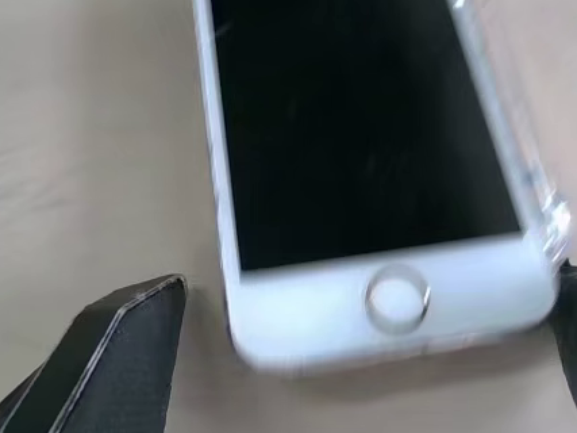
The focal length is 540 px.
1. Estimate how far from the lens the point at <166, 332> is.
4 inches.
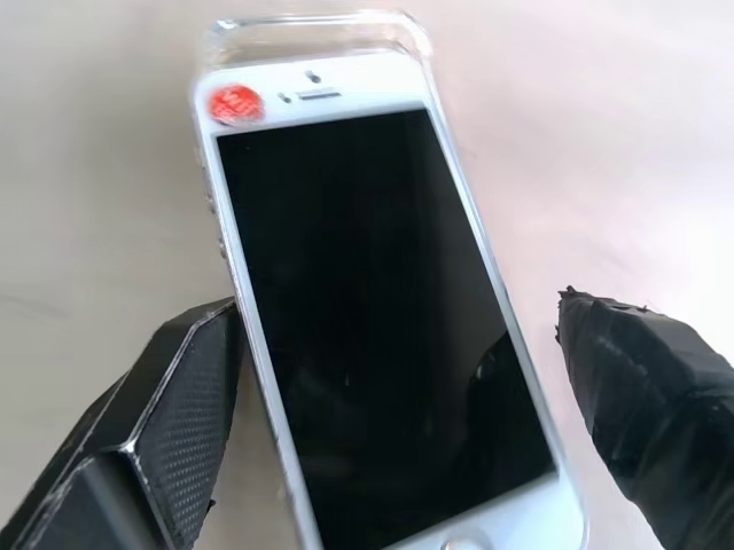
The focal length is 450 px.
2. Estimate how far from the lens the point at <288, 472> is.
3 inches.
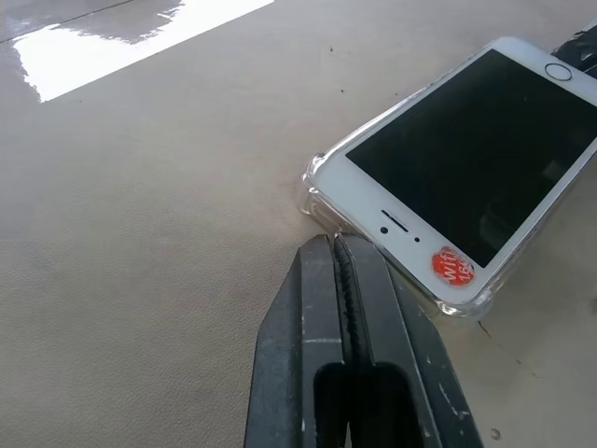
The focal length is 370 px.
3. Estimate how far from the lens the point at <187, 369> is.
3 inches.
